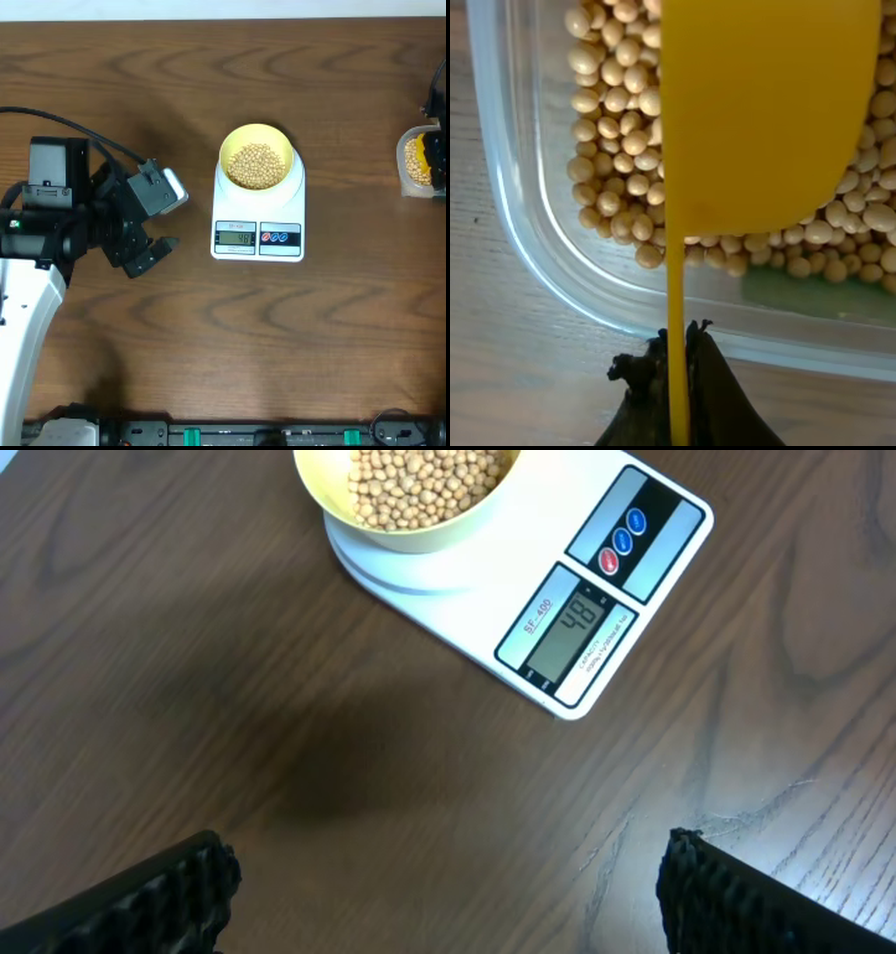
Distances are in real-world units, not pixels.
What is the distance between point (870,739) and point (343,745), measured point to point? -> Estimated: 292 millimetres.
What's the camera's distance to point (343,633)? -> Estimated at 293 millimetres.
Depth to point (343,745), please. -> Estimated at 280 millimetres.
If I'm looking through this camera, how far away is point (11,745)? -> Point (11,745) sits about 315 millimetres away.
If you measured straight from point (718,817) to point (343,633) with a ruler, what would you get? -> The distance is about 244 millimetres.
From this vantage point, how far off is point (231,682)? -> Its depth is about 299 millimetres.
